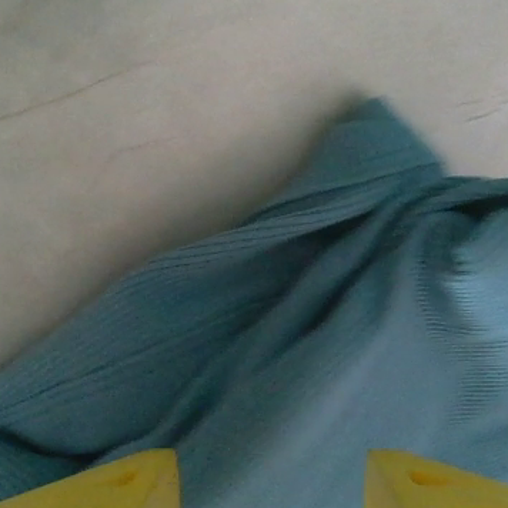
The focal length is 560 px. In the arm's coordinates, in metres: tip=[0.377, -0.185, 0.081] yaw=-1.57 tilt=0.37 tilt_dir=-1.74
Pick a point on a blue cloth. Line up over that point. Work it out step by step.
Blue cloth: at (381, 311)
Where the gripper would land: (198, 327)
Error right in the image: about 0.038 m
Error up in the image: about 0.006 m
Image right, in the arm's axes = (cos(yaw), sin(yaw)) = (cos(-1.57), sin(-1.57)) = (0.001, -1.000)
Image up, in the arm's axes = (-sin(yaw), cos(yaw)) = (1.000, 0.001)
Move = error right * image right + error up * image up = 0.038 * (0.001, -1.000) + 0.006 * (1.000, 0.001) = (0.006, -0.038) m
Target = tip + move = (0.377, -0.185) + (0.006, -0.038) = (0.383, -0.223) m
Distance to move = sqrt(0.006^2 + (-0.038)^2) = 0.038 m
Already lined up (within 0.02 m)? 0.038 >= 0.02, so no
